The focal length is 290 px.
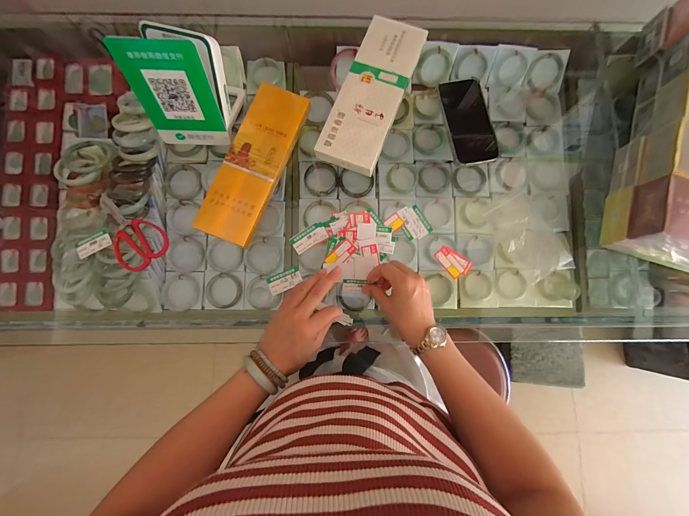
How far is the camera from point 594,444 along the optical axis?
1318 mm

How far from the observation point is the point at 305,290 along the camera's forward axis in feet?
1.336

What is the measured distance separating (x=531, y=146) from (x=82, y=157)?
885 mm

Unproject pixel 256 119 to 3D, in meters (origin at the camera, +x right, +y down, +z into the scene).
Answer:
(-0.147, -0.230, 0.487)

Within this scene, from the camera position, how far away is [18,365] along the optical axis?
1.372 metres

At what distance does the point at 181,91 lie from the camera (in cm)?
43.0

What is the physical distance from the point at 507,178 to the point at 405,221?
0.282 meters

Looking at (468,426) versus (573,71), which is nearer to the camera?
(468,426)

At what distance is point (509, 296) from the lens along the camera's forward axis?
0.595 m

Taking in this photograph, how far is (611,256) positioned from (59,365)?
213.2 cm

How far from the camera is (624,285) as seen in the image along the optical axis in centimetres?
59.0

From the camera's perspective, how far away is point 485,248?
1.959ft

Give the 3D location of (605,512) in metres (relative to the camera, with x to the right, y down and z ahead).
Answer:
(1.143, 1.118, 1.290)

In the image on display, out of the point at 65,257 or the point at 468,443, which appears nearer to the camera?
the point at 468,443

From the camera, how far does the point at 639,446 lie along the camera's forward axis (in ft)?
4.419

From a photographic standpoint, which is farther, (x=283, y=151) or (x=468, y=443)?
(x=283, y=151)

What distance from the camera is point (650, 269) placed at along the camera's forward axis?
599mm

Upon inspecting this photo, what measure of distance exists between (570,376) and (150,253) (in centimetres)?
131.8

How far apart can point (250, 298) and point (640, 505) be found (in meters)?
1.953

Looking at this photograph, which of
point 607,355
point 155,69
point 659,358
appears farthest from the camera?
point 607,355

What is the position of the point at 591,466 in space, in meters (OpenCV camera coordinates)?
(1.117, 0.947, 1.330)

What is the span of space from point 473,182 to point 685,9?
1.293 feet

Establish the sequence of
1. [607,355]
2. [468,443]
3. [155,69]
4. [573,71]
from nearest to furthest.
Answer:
[468,443] < [155,69] < [573,71] < [607,355]
